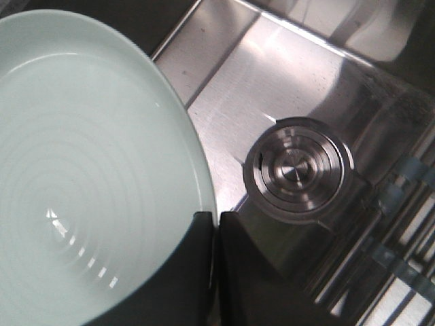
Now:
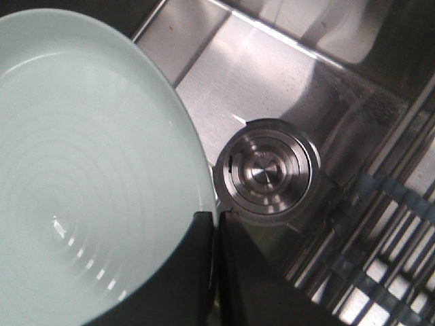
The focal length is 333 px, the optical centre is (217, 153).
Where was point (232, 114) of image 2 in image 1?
[262, 112]
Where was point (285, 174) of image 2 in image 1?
[316, 172]
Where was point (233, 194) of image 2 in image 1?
[263, 192]
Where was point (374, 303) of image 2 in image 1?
[417, 293]
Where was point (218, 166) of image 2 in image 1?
[248, 163]
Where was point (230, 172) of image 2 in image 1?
[260, 169]
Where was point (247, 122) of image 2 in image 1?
[277, 120]
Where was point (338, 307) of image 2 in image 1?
[376, 299]
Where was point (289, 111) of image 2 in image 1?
[319, 110]
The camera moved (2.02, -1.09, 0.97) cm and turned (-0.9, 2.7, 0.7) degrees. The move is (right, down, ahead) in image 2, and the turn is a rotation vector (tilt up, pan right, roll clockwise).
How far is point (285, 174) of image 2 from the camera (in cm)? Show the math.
Match in image 1: (316, 172)
Lens distortion: small
Corrected for the turn = (316, 172) rotated by (0.9, -2.7, -0.7) degrees = (299, 165)
Disparity in x = 299 - 285 = 14 px
Pixels from centre = 299 - 217 = 82 px
Depth = (focal length × move right - pixels from centre × move ahead) / disparity = (333 × 2.02 - 82 × 0.97) / 14 = (672.66 - 79.54) / 14 = 593.12 / 14 = 42.4 cm
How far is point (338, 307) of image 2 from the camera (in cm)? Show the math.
Match in image 1: (376, 299)
Lens distortion: small
Corrected for the turn = (376, 299) rotated by (0.9, -2.7, -0.7) degrees = (358, 288)
Disparity in x = 358 - 338 = 20 px
Pixels from centre = 358 - 217 = 141 px
Depth = (focal length × move right - pixels from centre × move ahead) / disparity = (333 × 2.02 - 141 × 0.97) / 20 = (672.66 - 136.77) / 20 = 535.89 / 20 = 26.8 cm
